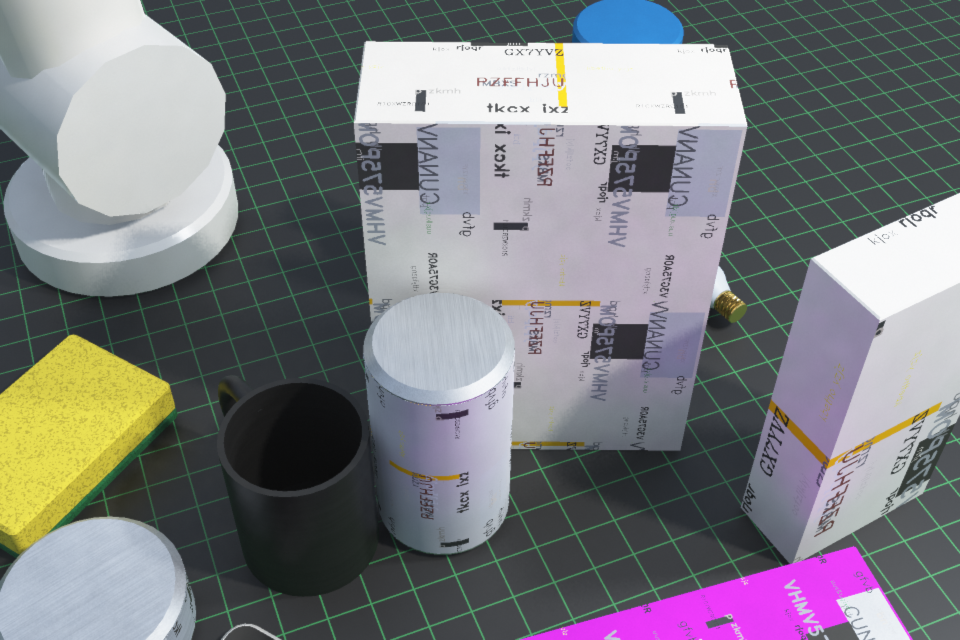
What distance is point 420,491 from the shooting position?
543mm

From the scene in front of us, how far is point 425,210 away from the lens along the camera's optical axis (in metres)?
0.508

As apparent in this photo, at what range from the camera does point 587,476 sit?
0.617 metres

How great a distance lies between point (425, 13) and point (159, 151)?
12.85 inches

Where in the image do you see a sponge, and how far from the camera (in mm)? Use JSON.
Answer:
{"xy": [71, 435], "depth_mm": 600}

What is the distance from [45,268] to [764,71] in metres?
0.516

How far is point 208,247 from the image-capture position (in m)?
0.715

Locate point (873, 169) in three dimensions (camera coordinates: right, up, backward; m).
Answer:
(0.262, 0.100, -0.792)

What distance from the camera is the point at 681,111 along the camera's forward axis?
1.577ft

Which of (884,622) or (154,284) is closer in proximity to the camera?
(884,622)

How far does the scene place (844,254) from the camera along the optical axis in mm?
479

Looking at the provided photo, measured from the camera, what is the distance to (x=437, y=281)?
0.539 metres

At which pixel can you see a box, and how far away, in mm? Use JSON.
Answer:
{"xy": [862, 384], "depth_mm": 484}

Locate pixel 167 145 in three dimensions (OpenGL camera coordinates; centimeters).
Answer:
(-17.4, 9.7, -66.3)

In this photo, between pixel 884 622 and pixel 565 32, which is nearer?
pixel 884 622

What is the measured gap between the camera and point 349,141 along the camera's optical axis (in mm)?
810

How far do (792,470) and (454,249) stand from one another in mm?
186

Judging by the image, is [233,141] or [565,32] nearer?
[233,141]

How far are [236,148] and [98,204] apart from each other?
0.167 meters
